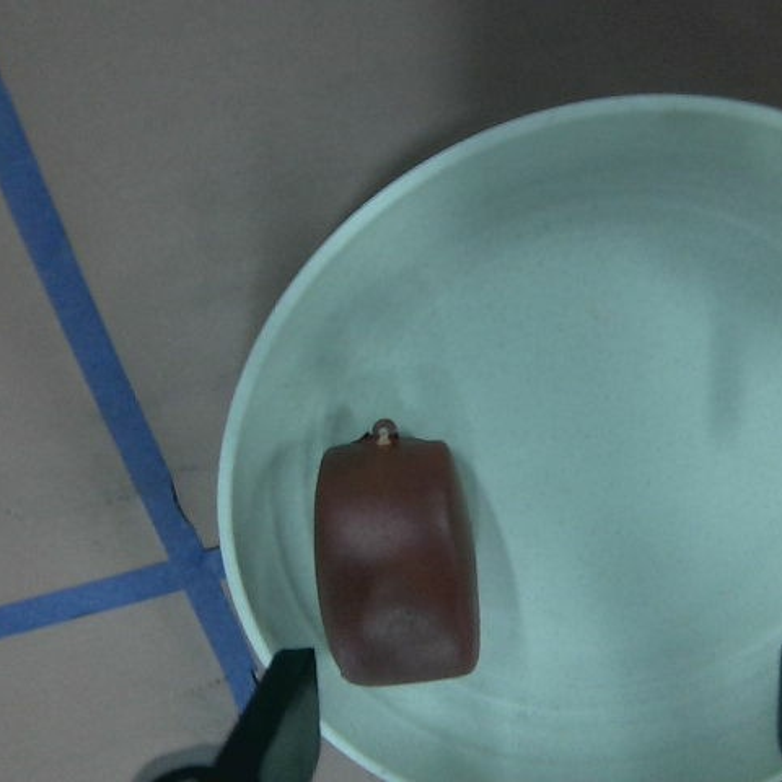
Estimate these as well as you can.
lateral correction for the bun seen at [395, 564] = left
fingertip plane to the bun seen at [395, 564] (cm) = 1.1
